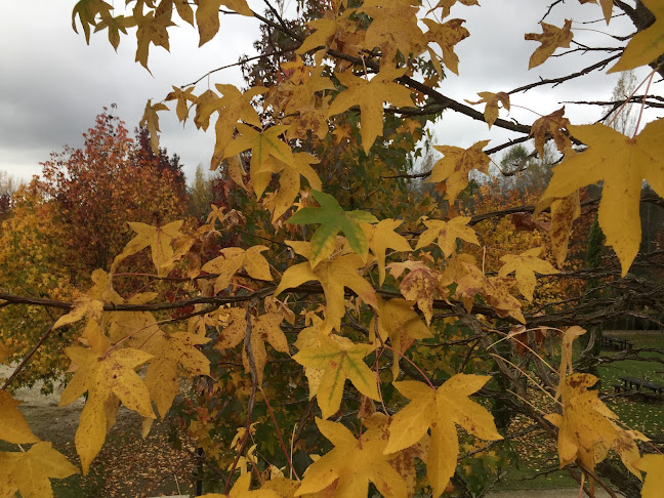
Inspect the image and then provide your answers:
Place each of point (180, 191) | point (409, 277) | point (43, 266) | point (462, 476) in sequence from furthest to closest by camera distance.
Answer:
point (180, 191)
point (43, 266)
point (462, 476)
point (409, 277)

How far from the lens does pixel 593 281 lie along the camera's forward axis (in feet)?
24.7

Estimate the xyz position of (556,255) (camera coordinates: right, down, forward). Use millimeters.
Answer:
(446, 13, 913)

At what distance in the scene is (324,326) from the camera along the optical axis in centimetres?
84

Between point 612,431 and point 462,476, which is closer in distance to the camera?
point 612,431

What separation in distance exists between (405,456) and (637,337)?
22405mm

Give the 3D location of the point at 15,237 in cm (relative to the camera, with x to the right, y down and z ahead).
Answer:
(-656, -24, 955)

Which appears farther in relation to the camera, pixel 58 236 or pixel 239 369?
pixel 58 236

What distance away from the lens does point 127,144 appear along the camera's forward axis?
13.3m

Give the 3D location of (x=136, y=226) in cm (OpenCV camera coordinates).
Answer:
(-50, -6, 118)

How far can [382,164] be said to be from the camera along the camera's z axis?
3.73 m

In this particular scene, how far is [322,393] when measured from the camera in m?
0.74

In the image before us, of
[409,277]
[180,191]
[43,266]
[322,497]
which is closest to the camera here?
[322,497]

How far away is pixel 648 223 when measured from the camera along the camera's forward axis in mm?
19781

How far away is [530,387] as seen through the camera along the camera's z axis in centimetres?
188

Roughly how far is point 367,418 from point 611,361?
5.63 ft

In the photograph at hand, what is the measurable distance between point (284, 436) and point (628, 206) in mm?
2797

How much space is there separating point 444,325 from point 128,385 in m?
2.91

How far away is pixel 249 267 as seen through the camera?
114 centimetres

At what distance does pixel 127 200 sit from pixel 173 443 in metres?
9.27

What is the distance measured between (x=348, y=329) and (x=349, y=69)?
6.38 feet

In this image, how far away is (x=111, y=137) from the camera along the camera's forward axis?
13.1 metres

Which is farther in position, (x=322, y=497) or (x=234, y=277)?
(x=234, y=277)
